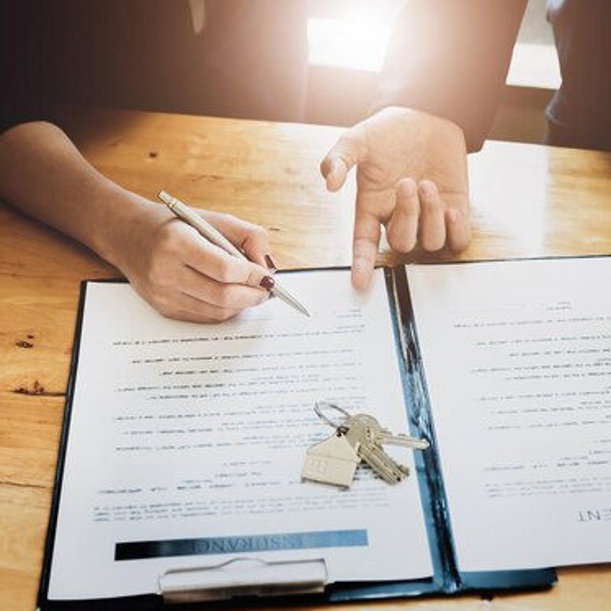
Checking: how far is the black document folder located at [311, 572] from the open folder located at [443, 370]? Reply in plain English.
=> Measured point to point, the black document folder located at [311, 572] and the open folder located at [443, 370] are 0.180 m apart.
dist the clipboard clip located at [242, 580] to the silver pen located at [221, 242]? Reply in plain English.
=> The real-world distance between the clipboard clip located at [242, 580] and the silver pen located at [221, 242] is approximately 0.250 m.
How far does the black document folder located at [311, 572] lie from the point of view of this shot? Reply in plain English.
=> The distance from the camera to the black document folder located at [311, 572] is 0.663 m.
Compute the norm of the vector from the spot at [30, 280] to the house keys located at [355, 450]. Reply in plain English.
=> The distance from the spot at [30, 280] to the house keys located at [355, 450] is 0.287 m.
